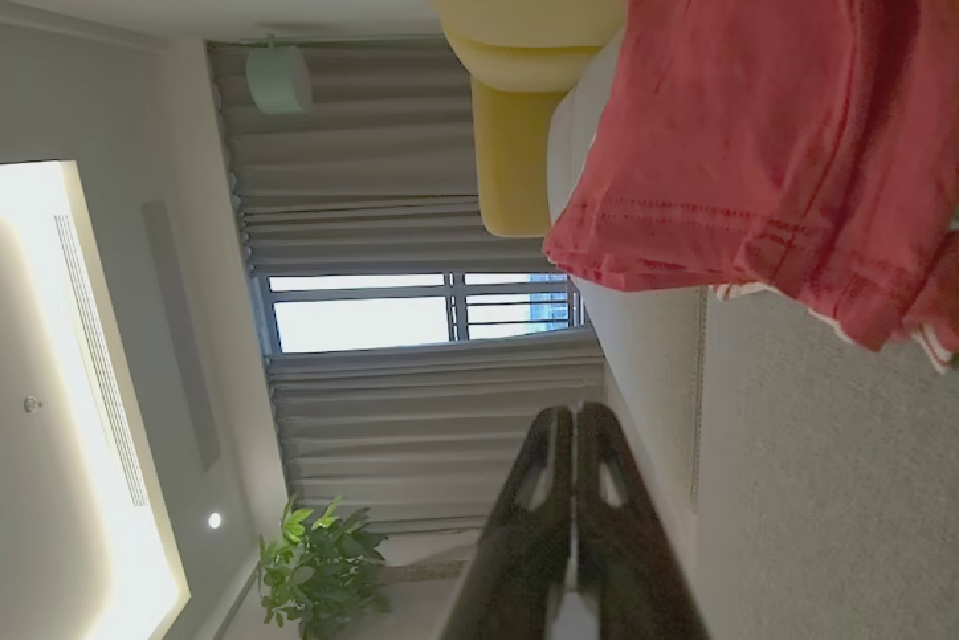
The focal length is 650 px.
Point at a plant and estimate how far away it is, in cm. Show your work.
Position in the image: (322, 561)
Opposite edges: (261, 583), (377, 578)
Size in the image = √((377 - 261)² + (583 - 578)²) = 116 px
Real size ≈ 59.2 cm
Distance = focal length · real size / size in the image = 650 · 59.2 / 116 = 331.7 cm
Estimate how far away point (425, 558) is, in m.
3.853
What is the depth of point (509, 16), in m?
1.068
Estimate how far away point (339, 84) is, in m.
3.378
